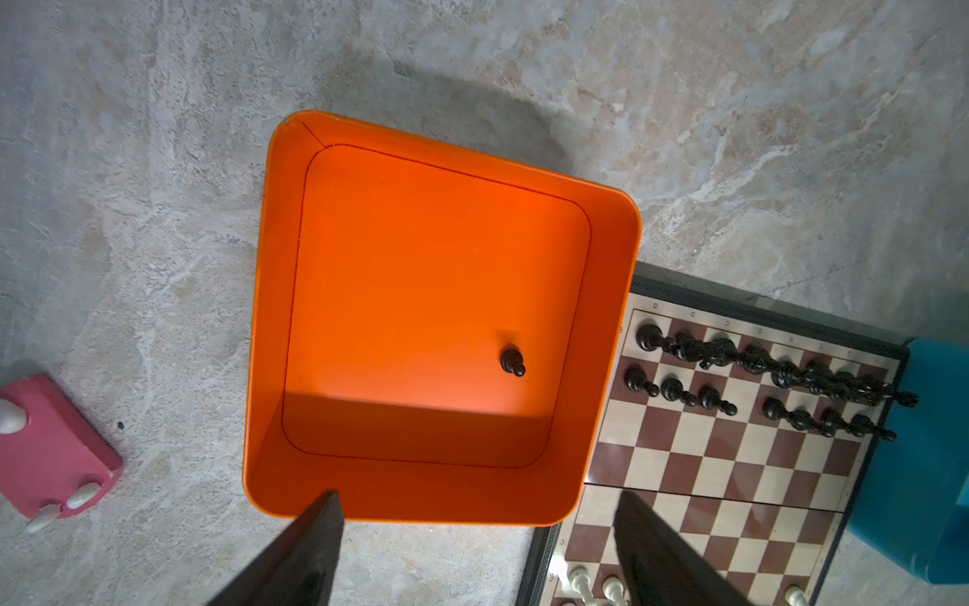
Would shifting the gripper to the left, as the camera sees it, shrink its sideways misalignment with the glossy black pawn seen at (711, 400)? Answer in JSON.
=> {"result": "no"}
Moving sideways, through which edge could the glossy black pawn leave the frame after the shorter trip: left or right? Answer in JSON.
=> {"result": "right"}
